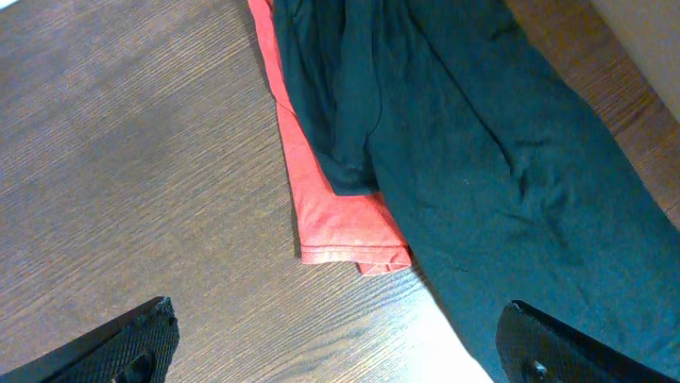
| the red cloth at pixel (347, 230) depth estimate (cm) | 29.9 |
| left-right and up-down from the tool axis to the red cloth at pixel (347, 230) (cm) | right by 0.8, then down by 8.5 |
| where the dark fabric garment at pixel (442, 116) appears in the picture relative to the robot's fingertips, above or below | above |
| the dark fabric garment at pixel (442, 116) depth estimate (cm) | 28.9 |
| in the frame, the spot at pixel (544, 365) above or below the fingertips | below |
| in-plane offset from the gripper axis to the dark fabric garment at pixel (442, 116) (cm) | right by 8.7, then up by 0.7 |
